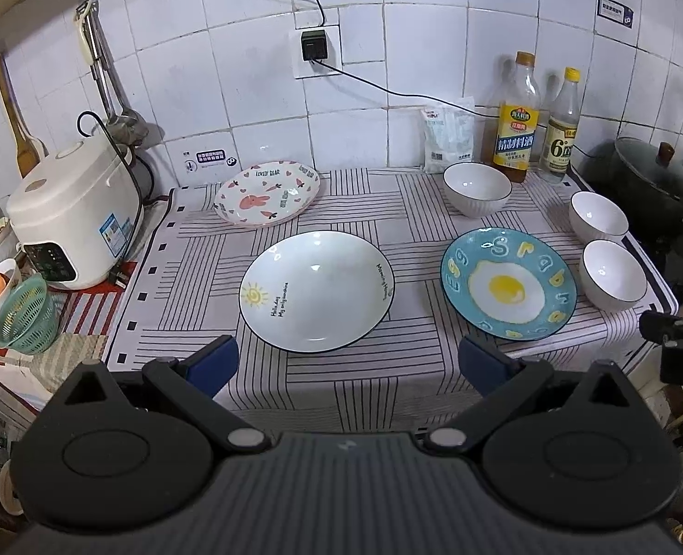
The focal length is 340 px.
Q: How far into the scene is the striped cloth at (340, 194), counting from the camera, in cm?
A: 63.4 cm
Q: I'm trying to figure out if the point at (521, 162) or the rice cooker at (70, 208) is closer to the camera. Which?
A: the rice cooker at (70, 208)
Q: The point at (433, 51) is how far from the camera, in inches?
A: 20.0 in
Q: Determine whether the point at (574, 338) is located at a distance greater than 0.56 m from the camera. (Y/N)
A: N
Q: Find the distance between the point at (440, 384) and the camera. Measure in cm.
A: 39.3 cm
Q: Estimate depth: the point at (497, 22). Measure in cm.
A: 45.6 cm
